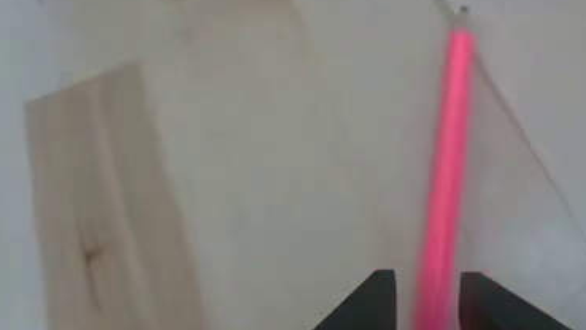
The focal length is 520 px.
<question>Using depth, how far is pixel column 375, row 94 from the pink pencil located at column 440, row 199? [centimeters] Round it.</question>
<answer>Looks like 4 centimeters.</answer>
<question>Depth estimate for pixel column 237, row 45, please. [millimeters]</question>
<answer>168 millimeters, roughly.</answer>
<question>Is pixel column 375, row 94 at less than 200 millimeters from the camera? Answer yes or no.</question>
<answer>yes</answer>
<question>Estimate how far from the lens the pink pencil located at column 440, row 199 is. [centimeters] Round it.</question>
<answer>13 centimeters, roughly.</answer>
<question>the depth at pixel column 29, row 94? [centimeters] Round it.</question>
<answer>The camera is 18 centimeters from pixel column 29, row 94.</answer>
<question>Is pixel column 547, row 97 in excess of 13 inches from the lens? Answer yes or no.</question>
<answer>no</answer>
